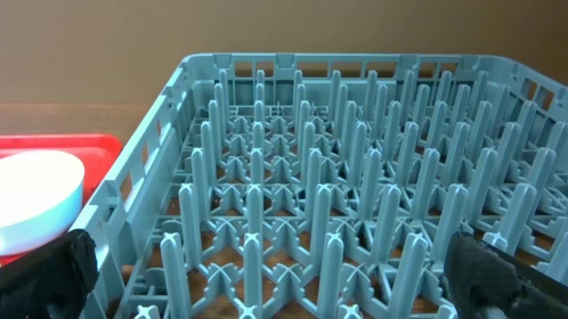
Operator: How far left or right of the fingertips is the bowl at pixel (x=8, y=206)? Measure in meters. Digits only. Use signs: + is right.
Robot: -0.247
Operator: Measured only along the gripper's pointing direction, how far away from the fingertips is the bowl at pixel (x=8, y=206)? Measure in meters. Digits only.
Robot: 0.203
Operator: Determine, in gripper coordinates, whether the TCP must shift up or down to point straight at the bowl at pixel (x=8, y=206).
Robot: down
